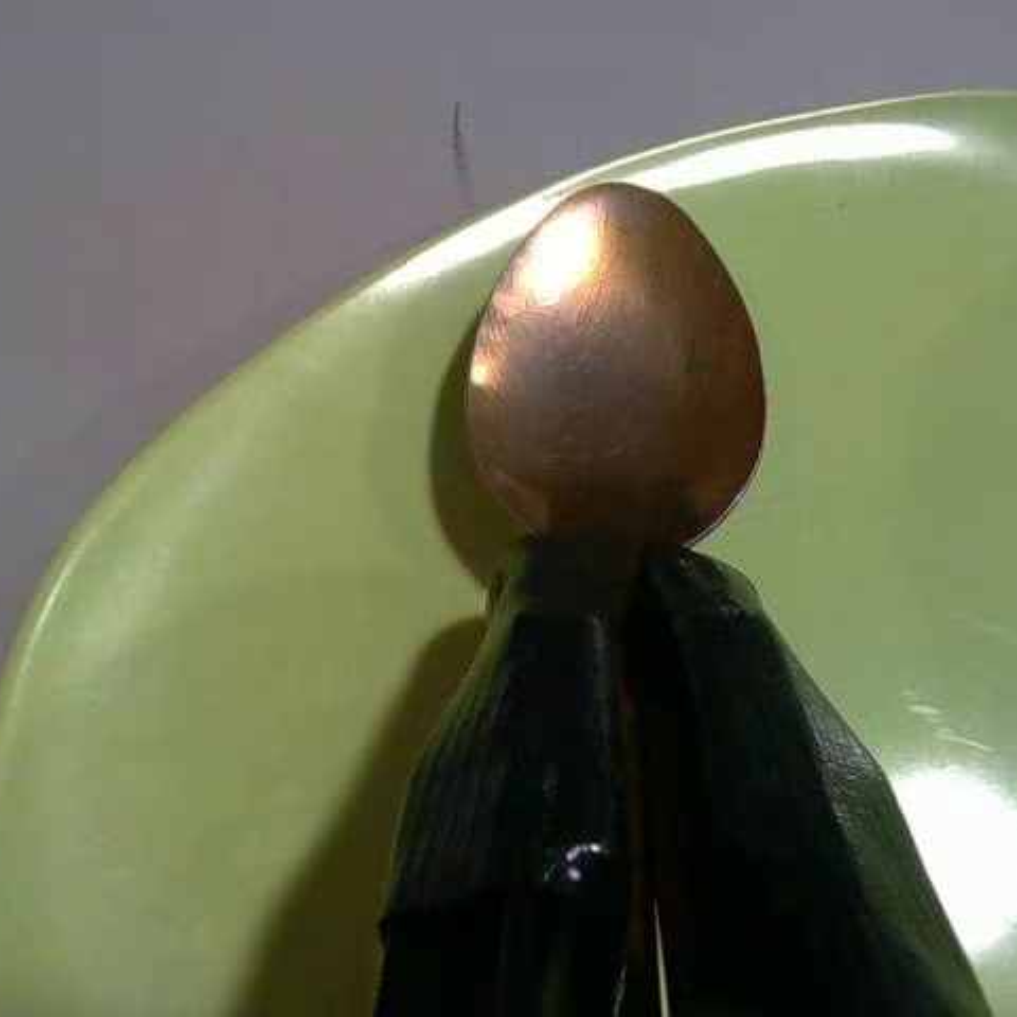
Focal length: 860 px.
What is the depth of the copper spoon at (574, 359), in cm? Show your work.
Real span: about 4.0 cm
Edges: (470, 348), (763, 379)
Apparent span = sqrt((763 - 470)^2 + (379 - 348)^2) = 295 px
Depth = focal length * real span / apparent span = 860 * 4.0 / 295 = 11.7 cm
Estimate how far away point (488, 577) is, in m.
0.113
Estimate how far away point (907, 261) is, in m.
0.144
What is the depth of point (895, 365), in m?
0.136
